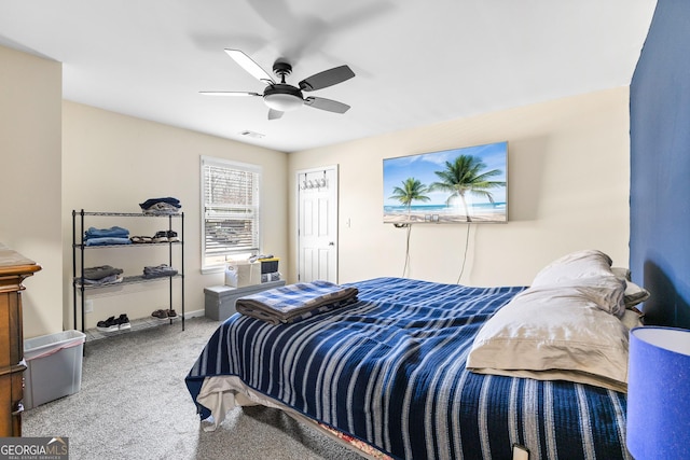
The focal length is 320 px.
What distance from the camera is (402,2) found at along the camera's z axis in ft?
6.11

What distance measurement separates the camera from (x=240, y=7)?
1.89 m

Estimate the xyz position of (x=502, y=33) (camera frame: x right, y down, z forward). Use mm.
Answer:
(1045, -1298, 2148)

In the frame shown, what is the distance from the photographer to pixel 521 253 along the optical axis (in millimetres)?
3479

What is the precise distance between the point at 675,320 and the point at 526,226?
2118mm

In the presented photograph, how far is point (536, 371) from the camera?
112 centimetres

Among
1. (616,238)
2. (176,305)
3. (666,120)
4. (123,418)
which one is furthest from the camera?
(176,305)

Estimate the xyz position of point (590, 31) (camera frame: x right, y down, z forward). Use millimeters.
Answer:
(1600, -1294, 2119)

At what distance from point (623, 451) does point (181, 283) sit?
437 centimetres

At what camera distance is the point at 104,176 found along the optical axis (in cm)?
355

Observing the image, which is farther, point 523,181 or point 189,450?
point 523,181

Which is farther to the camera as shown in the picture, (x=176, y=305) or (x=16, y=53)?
(x=176, y=305)

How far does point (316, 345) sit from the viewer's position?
154cm

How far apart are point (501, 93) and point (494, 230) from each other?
4.68 ft

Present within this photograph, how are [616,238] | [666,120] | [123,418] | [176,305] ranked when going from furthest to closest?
1. [176,305]
2. [616,238]
3. [123,418]
4. [666,120]

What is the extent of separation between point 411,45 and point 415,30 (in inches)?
6.5

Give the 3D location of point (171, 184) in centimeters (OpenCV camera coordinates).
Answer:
(-220, -58, 413)

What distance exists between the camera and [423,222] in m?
4.07

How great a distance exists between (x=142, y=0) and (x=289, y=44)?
34.3 inches

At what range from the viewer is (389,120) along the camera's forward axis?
12.8 feet

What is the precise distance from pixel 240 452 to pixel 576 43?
333cm

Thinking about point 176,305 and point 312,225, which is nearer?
point 176,305

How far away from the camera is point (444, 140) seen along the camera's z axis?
3.98 m
